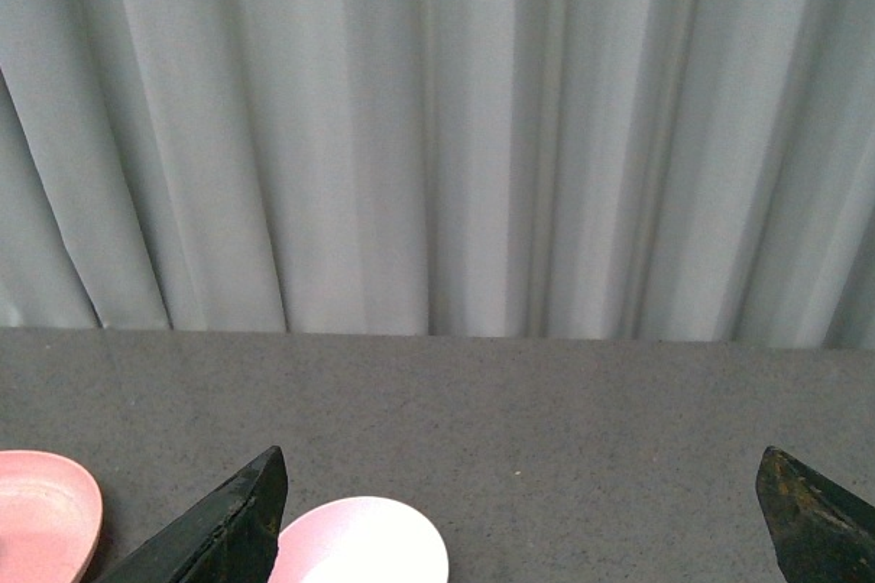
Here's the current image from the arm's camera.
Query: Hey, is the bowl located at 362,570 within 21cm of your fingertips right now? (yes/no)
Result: No.
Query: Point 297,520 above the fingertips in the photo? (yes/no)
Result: No.
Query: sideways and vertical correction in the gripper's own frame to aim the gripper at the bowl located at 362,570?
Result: Left: 8.3cm and down: 29.3cm.
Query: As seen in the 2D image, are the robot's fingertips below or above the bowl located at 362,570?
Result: Above.
